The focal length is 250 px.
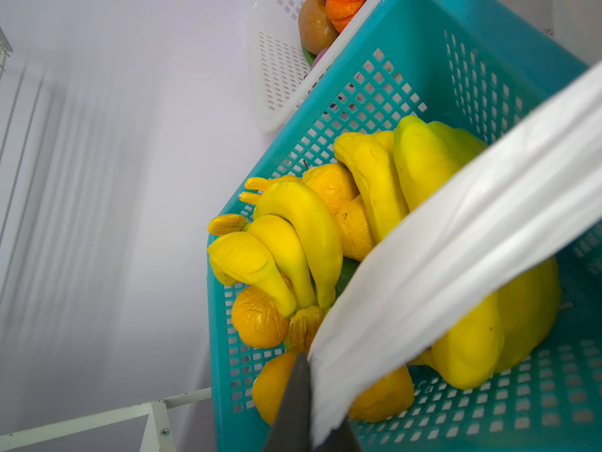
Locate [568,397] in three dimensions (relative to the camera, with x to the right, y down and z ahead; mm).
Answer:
(114, 68, 103)

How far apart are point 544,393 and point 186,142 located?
0.417 meters

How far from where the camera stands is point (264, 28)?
397 millimetres

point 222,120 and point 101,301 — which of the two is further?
point 222,120

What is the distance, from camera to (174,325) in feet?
1.244

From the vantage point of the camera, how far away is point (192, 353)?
0.398 m

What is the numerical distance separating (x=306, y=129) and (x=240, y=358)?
247mm

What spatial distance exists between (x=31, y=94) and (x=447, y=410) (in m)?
0.446

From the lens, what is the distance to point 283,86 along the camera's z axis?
14.16 inches

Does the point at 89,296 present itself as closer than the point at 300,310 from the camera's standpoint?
No

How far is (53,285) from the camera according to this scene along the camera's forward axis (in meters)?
0.301

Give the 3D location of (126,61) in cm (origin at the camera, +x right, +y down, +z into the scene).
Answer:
(-21.2, -18.9, 31.9)

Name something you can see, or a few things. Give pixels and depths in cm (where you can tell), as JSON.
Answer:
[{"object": "bananas", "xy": [298, 243], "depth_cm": 18.9}, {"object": "flat white handle strip", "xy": [505, 235]}]

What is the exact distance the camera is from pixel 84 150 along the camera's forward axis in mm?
305

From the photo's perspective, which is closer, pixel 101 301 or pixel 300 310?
pixel 300 310

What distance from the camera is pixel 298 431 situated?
62mm

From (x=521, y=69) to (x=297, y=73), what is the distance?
13.15 inches

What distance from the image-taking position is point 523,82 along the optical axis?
0.364 ft
